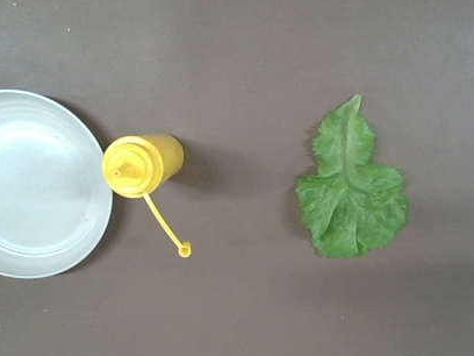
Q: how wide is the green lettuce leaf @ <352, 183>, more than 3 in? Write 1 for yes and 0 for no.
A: 1
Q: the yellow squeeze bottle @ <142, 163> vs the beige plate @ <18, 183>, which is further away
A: It would be the beige plate.
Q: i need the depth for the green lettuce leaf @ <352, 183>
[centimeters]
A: The green lettuce leaf @ <352, 183> sits about 46.4 cm away.
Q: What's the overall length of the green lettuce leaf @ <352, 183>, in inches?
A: Around 5.7 in long.
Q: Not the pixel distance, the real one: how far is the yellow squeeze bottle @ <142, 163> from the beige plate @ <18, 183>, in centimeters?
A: They're about 22.5 cm apart.
